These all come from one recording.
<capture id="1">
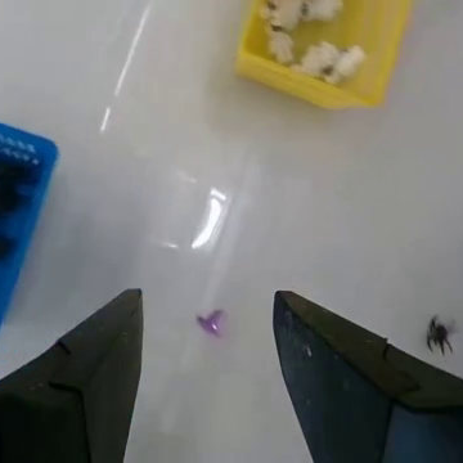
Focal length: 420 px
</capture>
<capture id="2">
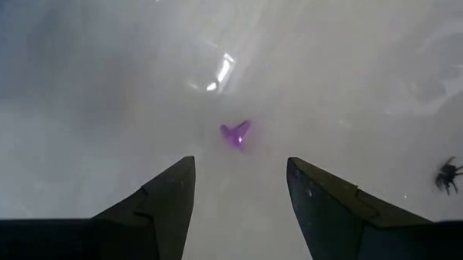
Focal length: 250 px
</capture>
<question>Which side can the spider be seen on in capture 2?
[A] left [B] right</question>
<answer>B</answer>
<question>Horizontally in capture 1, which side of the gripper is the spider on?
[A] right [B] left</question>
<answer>A</answer>
